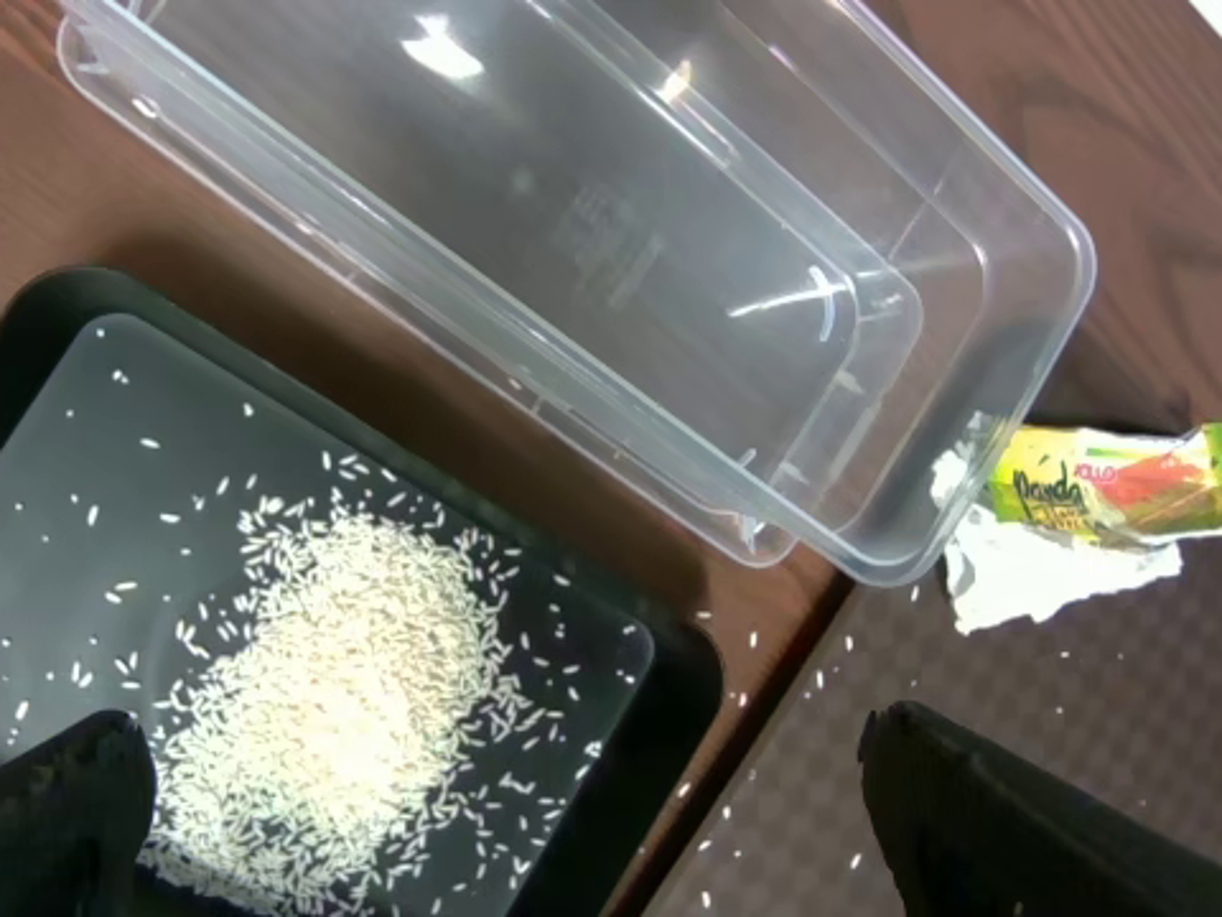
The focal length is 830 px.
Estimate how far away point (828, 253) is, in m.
0.340
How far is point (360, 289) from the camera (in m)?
0.299
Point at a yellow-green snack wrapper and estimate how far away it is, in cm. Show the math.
Position in the image: (1131, 492)
Edges: (1127, 436), (1130, 546)
Size in pixels = √((1130 - 1127)² + (546 - 436)²) = 110 px
True size ≈ 4.9 cm
Distance = focal length · true size / size in pixels = 830 · 4.9 / 110 = 37.0 cm
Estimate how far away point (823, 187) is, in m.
0.325
